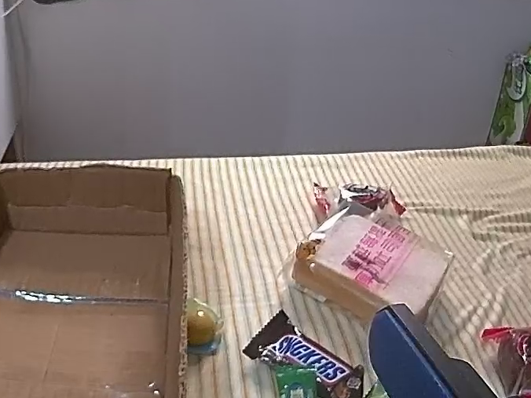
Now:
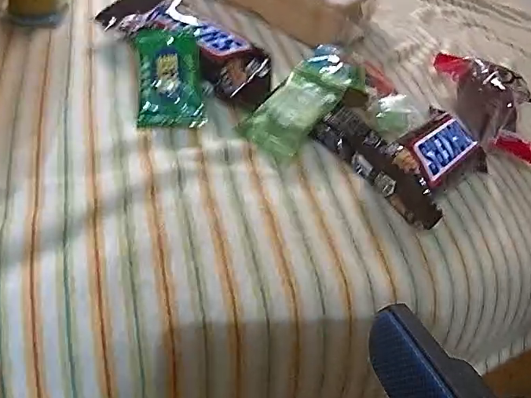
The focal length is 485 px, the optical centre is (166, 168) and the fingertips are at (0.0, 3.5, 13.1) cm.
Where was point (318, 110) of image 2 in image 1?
out of view
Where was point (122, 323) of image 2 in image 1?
out of view
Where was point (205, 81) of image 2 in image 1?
[320, 396]
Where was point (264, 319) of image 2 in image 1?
out of view
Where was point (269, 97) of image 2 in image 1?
out of view
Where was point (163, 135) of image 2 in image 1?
out of view
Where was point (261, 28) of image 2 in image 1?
[357, 326]
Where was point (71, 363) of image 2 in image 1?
out of view
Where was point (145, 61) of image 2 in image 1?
[283, 392]
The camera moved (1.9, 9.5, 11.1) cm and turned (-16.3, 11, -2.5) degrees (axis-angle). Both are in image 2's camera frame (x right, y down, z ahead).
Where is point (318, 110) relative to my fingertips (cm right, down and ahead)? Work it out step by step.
Same point in image 1: out of view, so can't triangulate
Depth ~ 17.7 cm
Right of the camera ~ 5.8 cm
Down from the camera ~ -2.2 cm
Offset = (right, down, depth) - fingertips = (5.8, -2.2, 17.7) - (0.0, 3.5, 13.1) = (5.8, -5.7, 4.6) cm
Is that point where the fingertips would close? no
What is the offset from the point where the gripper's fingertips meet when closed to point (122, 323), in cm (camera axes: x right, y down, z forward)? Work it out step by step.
Same point in image 1: out of view, so can't triangulate
Depth ~ 12.1 cm
Right of the camera = (x - centre x) * depth / focal length = (122 - 166) * 12.1 / 485 = -1.1 cm
Down from the camera = (y - centre y) * depth / focal length = (323 - 168) * 12.1 / 485 = 3.9 cm
Offset = (right, down, depth) - fingertips = (-1.1, 3.9, 12.1) - (0.0, 3.5, 13.1) = (-1.1, 0.4, -1.0) cm
Is that point where the fingertips would close? yes
